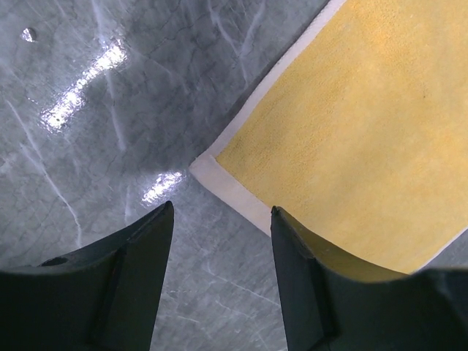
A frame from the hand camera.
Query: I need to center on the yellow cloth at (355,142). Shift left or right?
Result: Right
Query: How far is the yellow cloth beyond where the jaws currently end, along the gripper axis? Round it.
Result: 6cm
